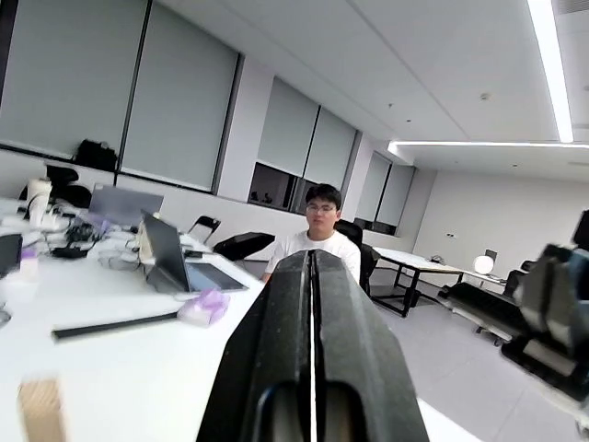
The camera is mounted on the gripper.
the surface at (299, 279) distance to camera: 0.074 meters
the surface at (170, 238) ↔ the surface at (294, 313) distance: 0.955 meters
Euclidean distance the surface at (63, 218) to the surface at (79, 326): 0.908 meters
the surface at (170, 238) depth (from camera): 0.914 meters
nearest pick (the surface at (300, 262), the surface at (79, 326)): The surface at (300, 262)
